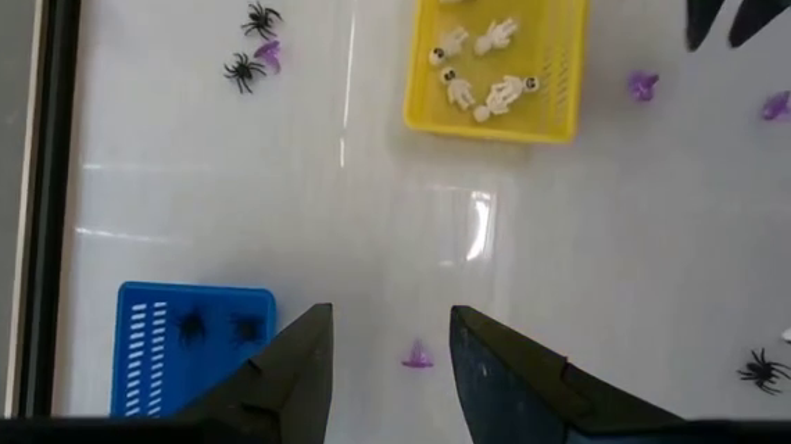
Between the purple trinket at (421, 355) and the blue basket at (194, 360), which object is the closer one to the gripper's fingertips? Answer: the purple trinket
gripper close to the yellow basket at (501, 61): should it move right or left to back off? Answer: left
The yellow basket at (501, 61) doesn't move. Which direction in the frame, up or down, does the blue basket at (194, 360) have to travel to reach it? Answer: up
Picture the gripper moving 14 centimeters forward the way it points: would its fingertips end up short of the yellow basket at (501, 61)? Reply YES or NO. Answer: YES
